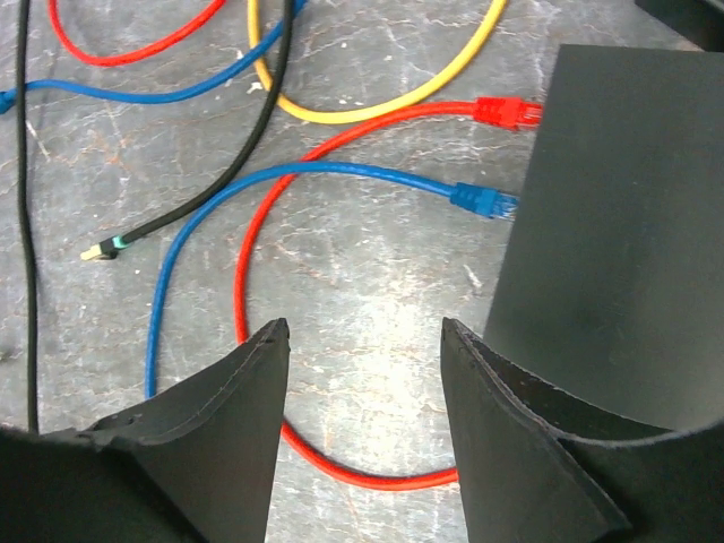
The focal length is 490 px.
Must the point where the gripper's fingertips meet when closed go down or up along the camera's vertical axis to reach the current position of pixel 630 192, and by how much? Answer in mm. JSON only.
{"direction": "up", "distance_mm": 49}

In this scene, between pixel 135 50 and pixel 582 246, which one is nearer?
pixel 582 246

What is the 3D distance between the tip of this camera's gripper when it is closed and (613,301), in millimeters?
110

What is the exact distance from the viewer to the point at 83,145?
38.0 cm

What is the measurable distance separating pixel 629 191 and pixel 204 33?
282 mm

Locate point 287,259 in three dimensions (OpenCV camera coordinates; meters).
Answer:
(-0.044, -0.007, 0.293)

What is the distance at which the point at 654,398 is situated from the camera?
0.19 metres

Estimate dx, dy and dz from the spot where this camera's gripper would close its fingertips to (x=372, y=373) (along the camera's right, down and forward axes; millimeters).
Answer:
(5, 38, 118)

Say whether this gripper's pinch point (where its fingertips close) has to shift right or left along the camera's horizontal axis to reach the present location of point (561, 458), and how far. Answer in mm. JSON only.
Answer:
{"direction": "right", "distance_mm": 22}

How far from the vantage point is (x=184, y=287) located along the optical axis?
0.33 meters

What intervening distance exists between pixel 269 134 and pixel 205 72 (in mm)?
72

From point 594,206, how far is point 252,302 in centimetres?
20.0

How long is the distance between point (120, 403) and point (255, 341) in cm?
28.7

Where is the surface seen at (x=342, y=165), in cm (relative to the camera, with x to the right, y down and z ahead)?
(-1.1, -5.9, 27.3)

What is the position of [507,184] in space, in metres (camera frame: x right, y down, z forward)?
(0.071, -0.042, 0.238)

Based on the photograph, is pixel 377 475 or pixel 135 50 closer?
pixel 377 475

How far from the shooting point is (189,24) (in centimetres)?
31.7

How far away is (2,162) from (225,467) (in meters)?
0.47

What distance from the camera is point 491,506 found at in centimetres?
8.7

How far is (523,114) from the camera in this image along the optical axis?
224 millimetres

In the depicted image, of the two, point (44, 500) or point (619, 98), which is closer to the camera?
point (44, 500)

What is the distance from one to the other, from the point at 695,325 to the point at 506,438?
0.15 meters

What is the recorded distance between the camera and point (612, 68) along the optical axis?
0.636 ft

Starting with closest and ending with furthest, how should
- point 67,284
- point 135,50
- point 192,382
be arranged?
point 192,382
point 135,50
point 67,284

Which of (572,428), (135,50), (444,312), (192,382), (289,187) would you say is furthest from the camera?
(135,50)

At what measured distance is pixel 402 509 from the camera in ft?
0.85

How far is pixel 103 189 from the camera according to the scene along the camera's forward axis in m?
0.37
